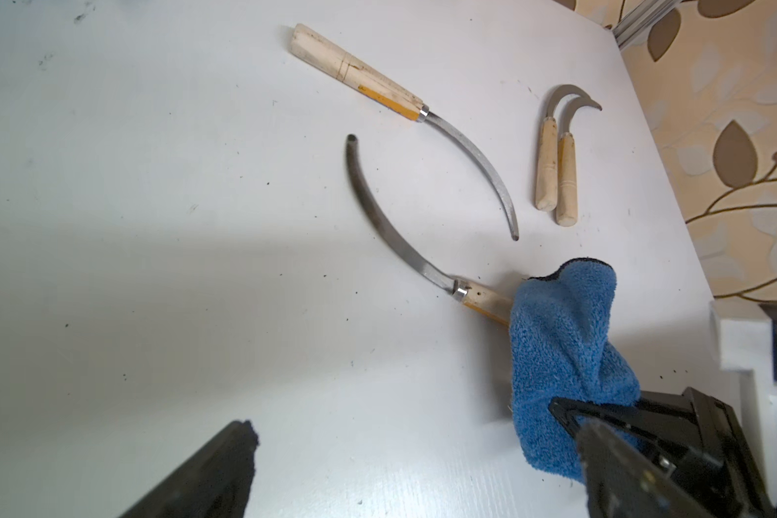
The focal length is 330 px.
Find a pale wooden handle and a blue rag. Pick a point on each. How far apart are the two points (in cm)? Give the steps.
Pale wooden handle: pixel (312, 47), depth: about 28.8 cm
Blue rag: pixel (568, 362), depth: about 23.3 cm
Difference in the image plane: about 31.2 cm
Depth difference = 28.8 - 23.3 = 5.5 cm
Distance = sqrt(difference in the image plane^2 + depth difference^2) = sqrt(31.2^2 + 5.5^2) = 31.7 cm
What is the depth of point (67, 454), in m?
0.17
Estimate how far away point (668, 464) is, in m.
0.20
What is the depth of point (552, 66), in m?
0.52
